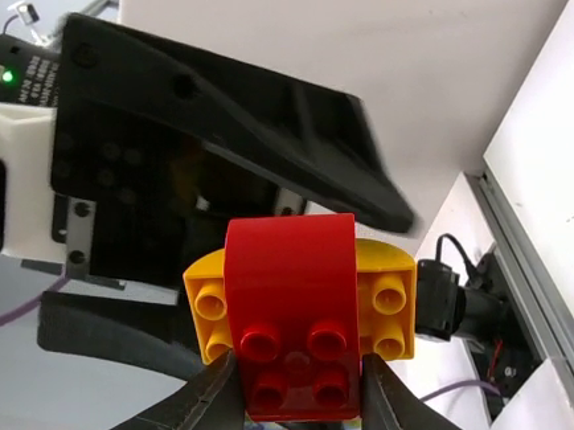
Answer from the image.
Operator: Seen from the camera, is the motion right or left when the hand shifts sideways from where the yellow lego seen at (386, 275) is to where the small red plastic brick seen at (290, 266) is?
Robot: left
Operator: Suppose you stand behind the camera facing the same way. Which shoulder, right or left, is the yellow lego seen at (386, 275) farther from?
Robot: left
